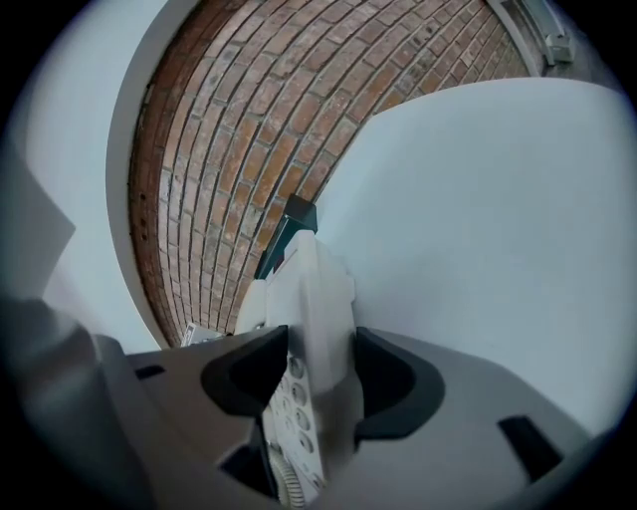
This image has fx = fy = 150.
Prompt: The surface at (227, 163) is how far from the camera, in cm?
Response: 36.0 centimeters

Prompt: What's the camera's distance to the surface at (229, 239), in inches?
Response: 19.7 inches

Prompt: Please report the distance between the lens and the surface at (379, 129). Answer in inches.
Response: 9.6 inches

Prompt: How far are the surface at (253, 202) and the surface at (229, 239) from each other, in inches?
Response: 6.8 inches

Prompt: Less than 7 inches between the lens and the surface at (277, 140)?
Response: no

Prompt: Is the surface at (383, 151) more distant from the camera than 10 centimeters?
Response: yes

